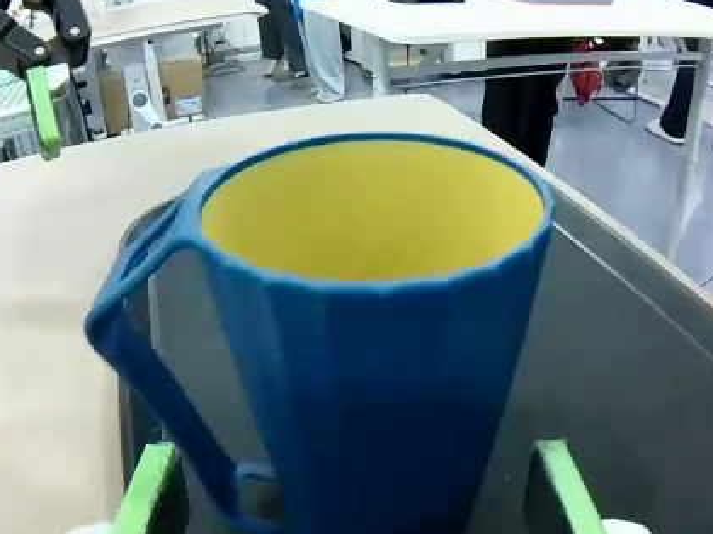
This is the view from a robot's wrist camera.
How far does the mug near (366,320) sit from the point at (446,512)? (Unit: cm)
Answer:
8 cm
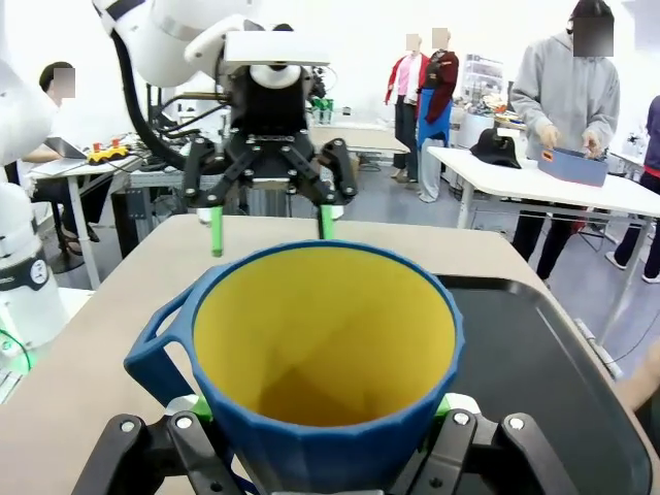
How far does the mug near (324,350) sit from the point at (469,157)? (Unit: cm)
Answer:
132 cm
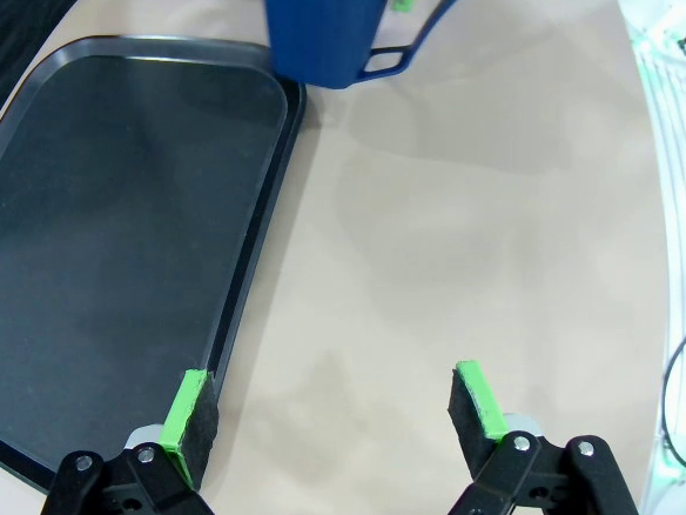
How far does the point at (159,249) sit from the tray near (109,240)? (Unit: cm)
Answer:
4 cm
